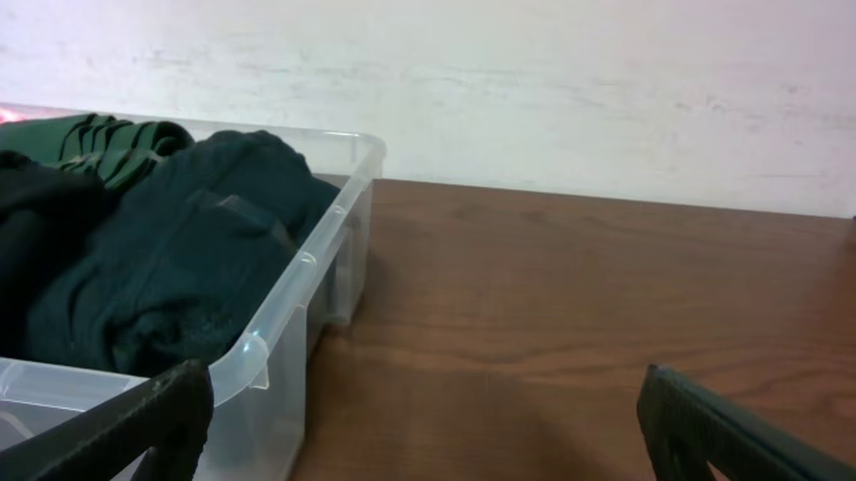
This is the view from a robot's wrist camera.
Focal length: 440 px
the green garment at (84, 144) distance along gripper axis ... 24.2 centimeters
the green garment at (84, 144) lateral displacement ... 25.1 centimeters to the left
